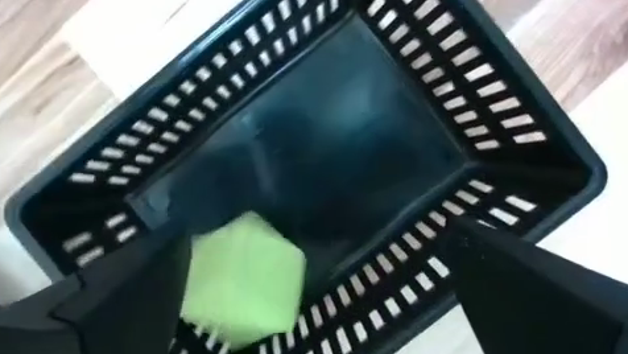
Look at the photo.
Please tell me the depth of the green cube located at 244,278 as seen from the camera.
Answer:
13.8 cm
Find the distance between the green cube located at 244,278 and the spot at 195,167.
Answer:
6.2 cm
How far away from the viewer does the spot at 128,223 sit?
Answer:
17.2 cm
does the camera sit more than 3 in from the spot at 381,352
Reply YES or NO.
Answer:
YES
